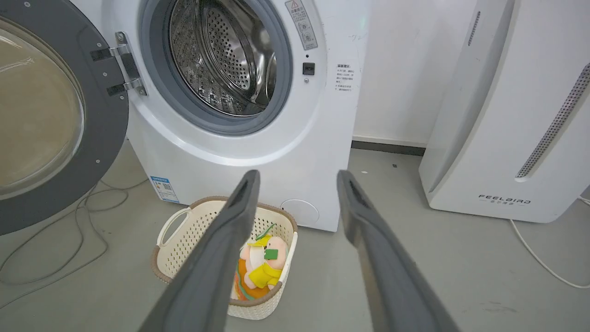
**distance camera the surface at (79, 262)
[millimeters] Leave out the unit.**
624

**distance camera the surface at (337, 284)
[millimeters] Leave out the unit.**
570

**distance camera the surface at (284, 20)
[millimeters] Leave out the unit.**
385

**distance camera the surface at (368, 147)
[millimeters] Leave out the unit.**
1031

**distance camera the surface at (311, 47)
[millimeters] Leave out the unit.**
399

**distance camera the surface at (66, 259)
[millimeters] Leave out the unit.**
630

